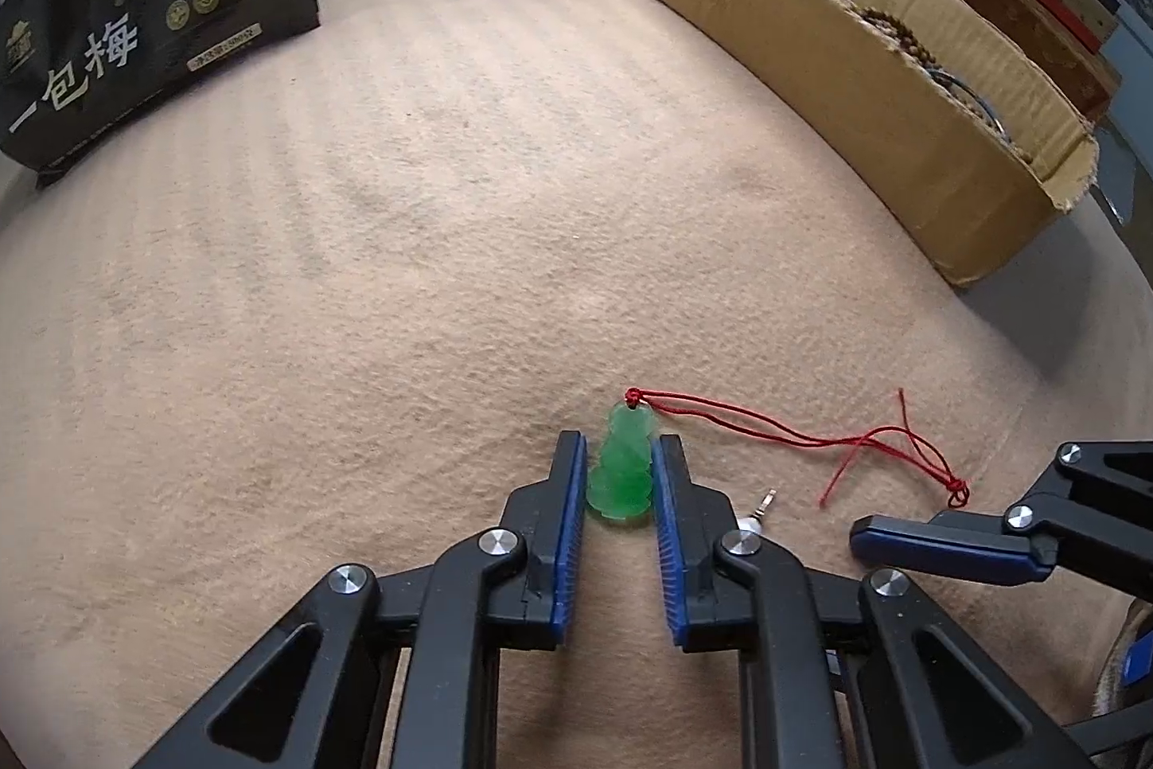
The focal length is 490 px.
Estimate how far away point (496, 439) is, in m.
0.120
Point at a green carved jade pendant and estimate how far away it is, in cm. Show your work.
Location: (625, 471)
Opposite edges: (617, 525), (627, 405)
Span in pixels = √((627 − 617)² + (525 − 405)²) = 120 px
Real span ≈ 3.1 cm
Distance = focal length × real span / span in pixels = 490 × 3.1 / 120 = 12.7 cm
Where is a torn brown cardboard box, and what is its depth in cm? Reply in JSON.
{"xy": [851, 85], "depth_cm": 15.8}
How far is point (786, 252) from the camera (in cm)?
16.0
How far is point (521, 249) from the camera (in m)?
0.145
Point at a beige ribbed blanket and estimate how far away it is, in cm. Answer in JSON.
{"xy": [373, 219], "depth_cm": 14.4}
